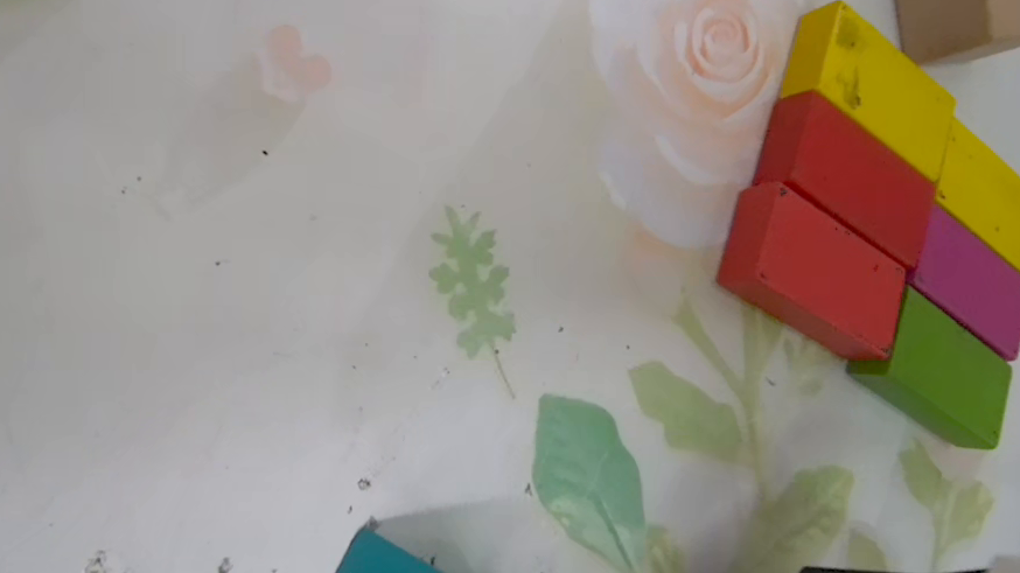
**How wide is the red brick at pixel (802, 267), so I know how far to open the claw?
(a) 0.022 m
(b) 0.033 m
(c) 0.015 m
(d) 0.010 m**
(b) 0.033 m

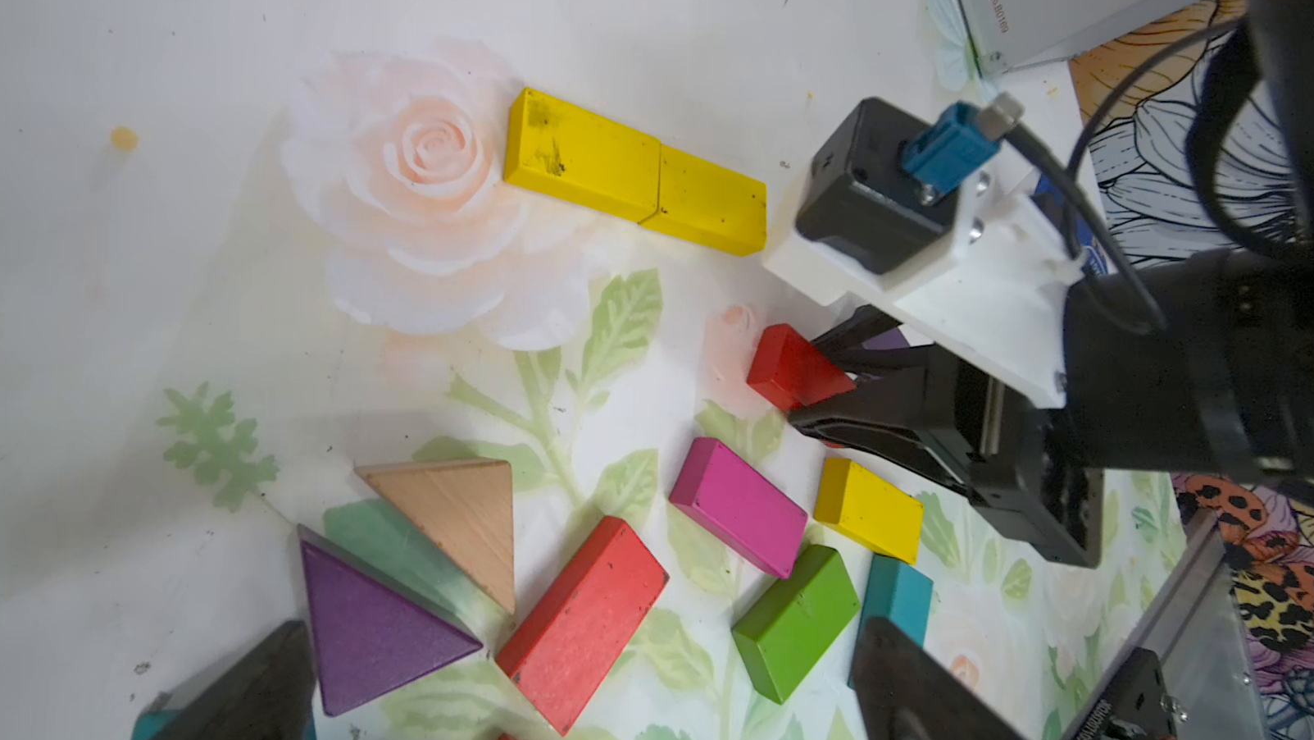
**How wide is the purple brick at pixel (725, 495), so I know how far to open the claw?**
0.031 m.

